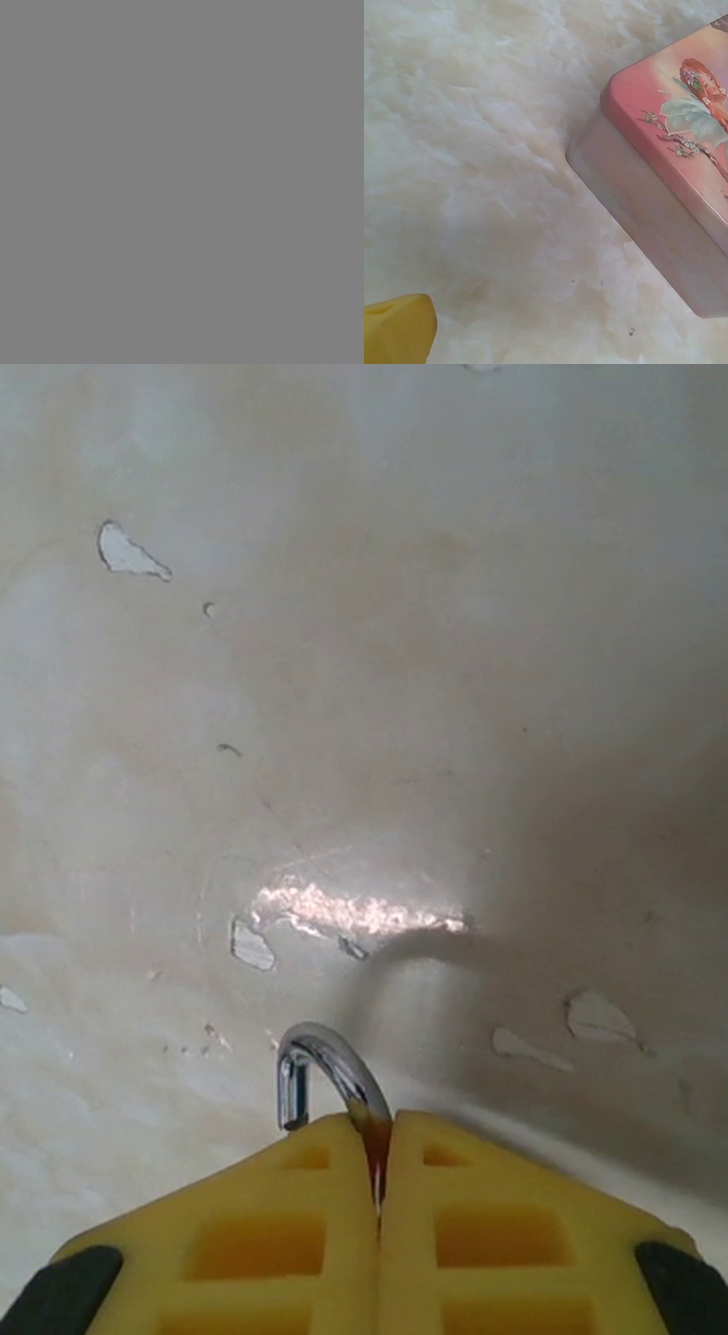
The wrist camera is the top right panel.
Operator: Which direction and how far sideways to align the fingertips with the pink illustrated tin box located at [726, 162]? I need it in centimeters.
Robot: Approximately 8.0 centimeters to the right.
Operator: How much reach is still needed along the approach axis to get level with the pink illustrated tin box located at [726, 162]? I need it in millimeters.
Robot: Still 113 millimeters.
